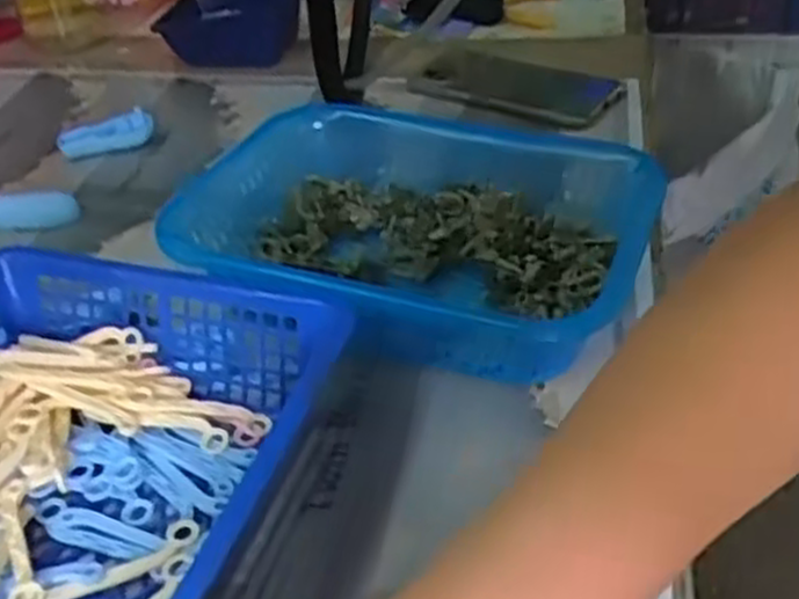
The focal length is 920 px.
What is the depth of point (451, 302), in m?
0.50
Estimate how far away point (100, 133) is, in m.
0.68
